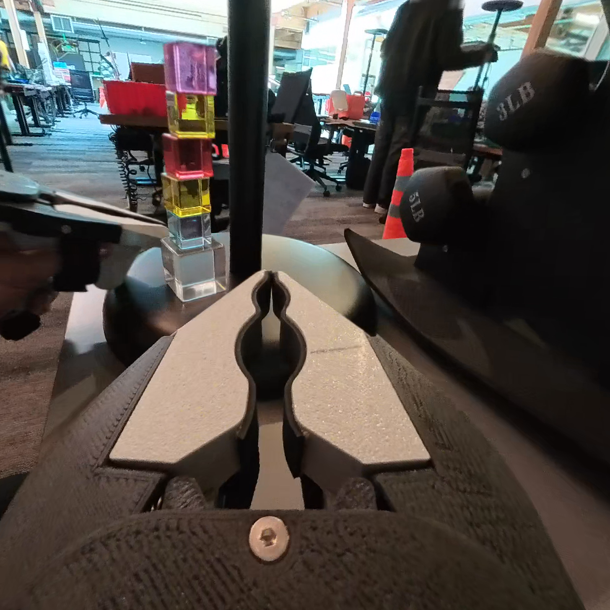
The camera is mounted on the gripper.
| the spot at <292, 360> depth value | 11 cm |
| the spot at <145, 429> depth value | 7 cm |
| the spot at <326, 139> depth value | 360 cm |
